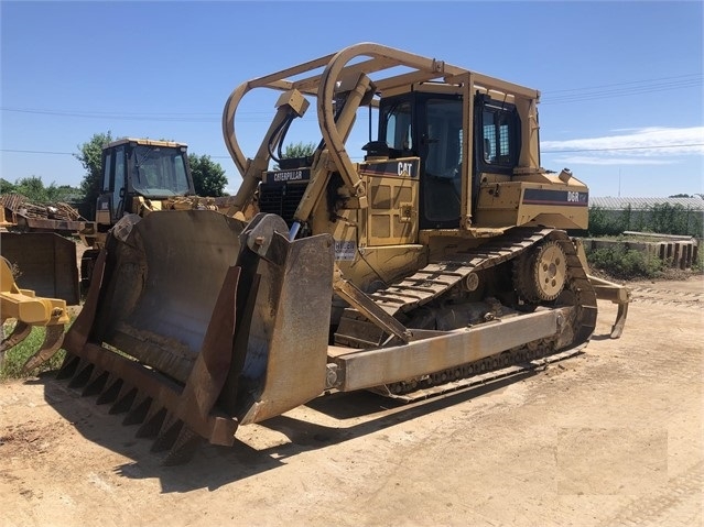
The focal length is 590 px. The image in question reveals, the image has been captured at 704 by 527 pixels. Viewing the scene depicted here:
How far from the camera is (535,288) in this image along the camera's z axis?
21.8 feet

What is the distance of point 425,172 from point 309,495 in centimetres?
384

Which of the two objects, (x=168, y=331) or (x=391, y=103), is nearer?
(x=168, y=331)

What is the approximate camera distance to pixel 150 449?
4.07m

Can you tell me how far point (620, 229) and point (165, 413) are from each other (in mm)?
22234

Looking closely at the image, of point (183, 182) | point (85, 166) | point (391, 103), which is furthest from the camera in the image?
point (85, 166)

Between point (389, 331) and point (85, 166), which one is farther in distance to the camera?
point (85, 166)

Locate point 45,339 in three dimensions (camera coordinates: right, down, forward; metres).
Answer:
(-2.38, 0.59, 4.58)

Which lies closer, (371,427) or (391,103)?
(371,427)

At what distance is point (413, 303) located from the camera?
520 centimetres

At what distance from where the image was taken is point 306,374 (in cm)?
392

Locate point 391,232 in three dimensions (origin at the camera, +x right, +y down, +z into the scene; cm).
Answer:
(41, -32, 609)

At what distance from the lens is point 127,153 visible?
11.9 meters

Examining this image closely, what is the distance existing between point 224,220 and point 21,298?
1500mm

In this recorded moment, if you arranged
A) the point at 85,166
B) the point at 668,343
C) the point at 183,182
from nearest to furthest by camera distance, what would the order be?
the point at 668,343 → the point at 183,182 → the point at 85,166

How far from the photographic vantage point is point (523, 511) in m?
3.40

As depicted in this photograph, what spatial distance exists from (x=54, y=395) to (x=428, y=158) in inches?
169

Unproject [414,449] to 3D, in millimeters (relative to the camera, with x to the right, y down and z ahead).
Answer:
(458, 1357, 4305)

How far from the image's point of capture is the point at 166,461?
3.84 metres

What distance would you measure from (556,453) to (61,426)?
3694 mm

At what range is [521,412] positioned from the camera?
16.9ft

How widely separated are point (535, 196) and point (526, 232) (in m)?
0.44

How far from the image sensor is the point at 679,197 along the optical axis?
4459 centimetres
